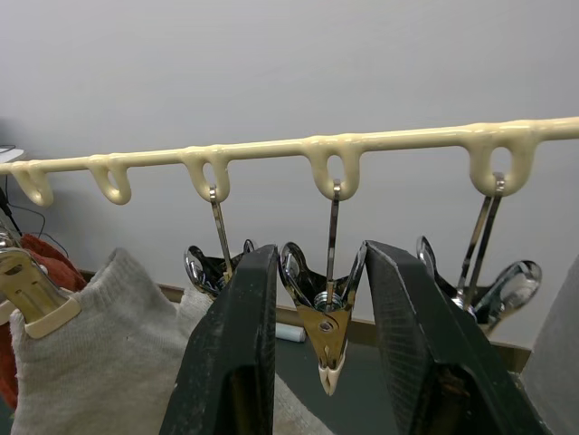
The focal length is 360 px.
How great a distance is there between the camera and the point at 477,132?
4.15 inches

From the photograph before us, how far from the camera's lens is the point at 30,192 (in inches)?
6.48

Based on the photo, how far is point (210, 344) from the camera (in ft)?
0.211

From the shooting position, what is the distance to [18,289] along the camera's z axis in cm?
15.8

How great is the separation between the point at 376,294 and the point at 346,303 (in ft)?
0.093

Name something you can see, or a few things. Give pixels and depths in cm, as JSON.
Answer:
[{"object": "silver clip", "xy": [327, 341], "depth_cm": 13.1}]

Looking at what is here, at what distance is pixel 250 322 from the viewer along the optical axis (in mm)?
67

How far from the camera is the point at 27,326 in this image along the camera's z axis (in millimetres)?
160

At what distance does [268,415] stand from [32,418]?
16.7 centimetres

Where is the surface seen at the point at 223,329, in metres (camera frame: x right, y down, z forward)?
(-0.013, 0.021, 0.067)

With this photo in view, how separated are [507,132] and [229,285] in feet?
0.293

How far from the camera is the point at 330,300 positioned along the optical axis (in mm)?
123

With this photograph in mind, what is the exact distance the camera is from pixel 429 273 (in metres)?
0.079

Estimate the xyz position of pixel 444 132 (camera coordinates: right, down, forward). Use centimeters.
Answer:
(5.0, -2.7, 11.5)
